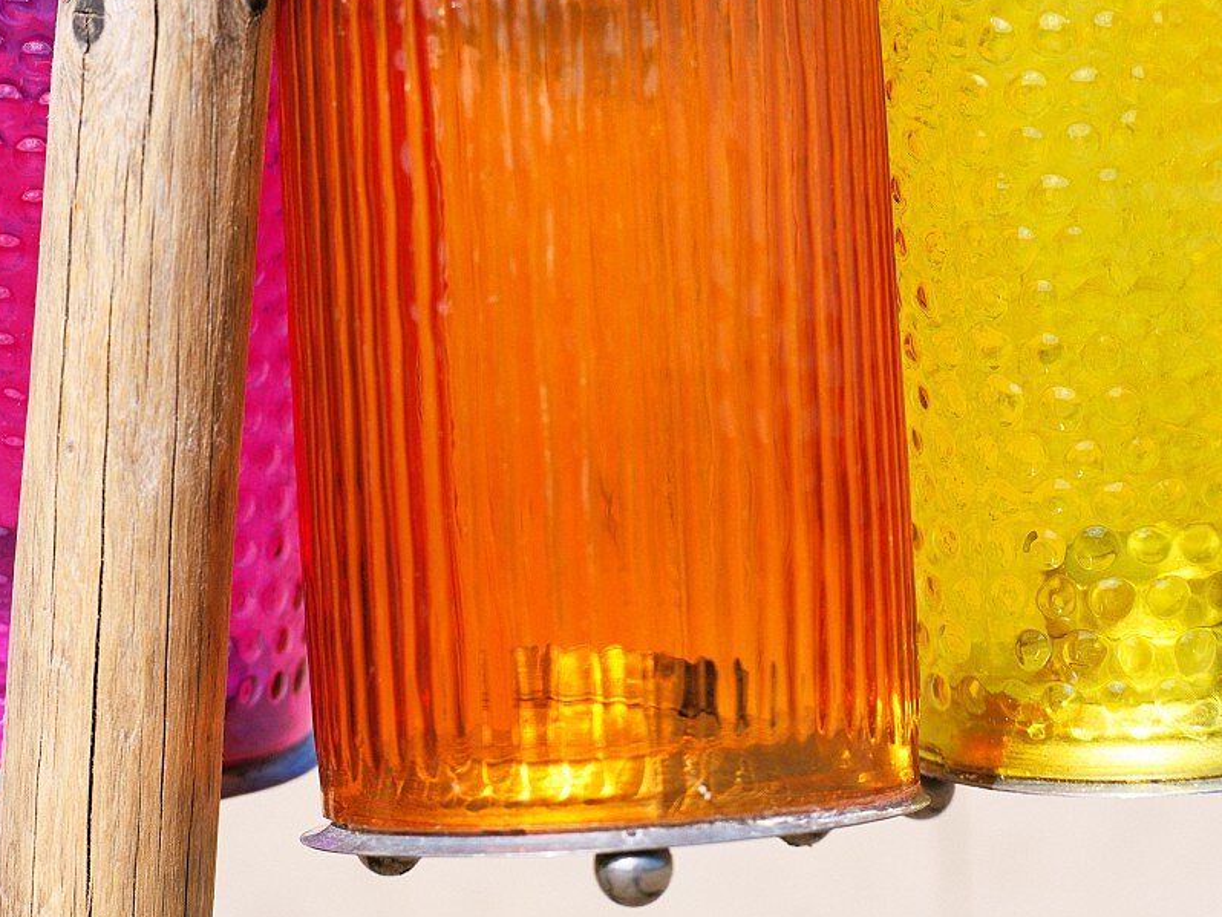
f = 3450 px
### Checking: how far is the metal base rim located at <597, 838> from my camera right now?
52.9cm

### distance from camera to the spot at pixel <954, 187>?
58.1cm

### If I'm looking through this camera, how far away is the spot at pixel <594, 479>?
53.6cm

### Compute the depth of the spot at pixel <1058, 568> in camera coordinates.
57.5cm

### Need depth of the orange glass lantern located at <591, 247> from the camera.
53.6cm

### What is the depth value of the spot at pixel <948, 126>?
58.2cm

